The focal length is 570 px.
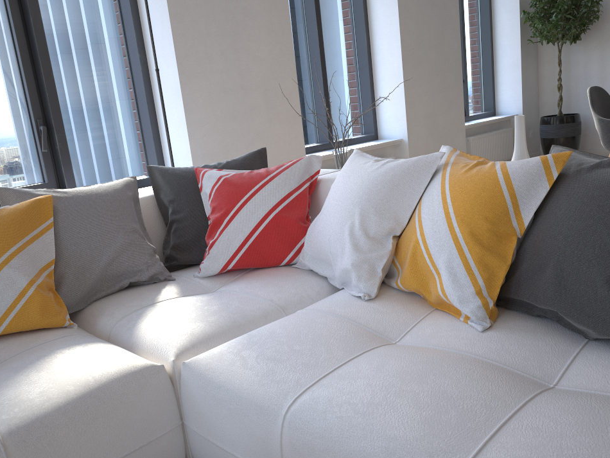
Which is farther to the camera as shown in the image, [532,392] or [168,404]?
[168,404]

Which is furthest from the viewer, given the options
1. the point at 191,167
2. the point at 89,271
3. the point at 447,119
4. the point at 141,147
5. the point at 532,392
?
the point at 447,119

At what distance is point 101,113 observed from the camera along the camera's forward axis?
12.0ft

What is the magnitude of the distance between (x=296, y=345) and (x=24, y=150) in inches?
104

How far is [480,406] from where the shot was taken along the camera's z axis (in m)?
1.09

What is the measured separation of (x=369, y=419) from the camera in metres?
1.11

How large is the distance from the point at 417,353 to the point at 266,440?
15.8 inches

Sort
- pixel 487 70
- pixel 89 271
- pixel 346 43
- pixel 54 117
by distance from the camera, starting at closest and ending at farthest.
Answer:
1. pixel 89 271
2. pixel 54 117
3. pixel 346 43
4. pixel 487 70

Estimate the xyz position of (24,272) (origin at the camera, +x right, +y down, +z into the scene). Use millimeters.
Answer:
(-877, 134, 1787)

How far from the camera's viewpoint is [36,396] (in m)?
1.36

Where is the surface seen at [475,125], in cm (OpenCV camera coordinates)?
(184, -111, 612)

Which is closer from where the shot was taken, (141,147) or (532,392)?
(532,392)

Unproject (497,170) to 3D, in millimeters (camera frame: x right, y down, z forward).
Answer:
(519, -157, 1525)

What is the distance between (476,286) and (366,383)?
421mm

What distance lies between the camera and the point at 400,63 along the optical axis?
16.6 feet

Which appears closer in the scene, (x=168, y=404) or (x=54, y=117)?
(x=168, y=404)

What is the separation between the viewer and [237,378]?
137cm

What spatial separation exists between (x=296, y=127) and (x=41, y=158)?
174 centimetres

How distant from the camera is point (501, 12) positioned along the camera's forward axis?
661 centimetres

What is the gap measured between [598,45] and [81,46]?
18.2 feet

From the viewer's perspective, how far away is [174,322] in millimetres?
1709

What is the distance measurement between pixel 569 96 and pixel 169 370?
6.54 meters

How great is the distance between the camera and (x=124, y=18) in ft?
12.2
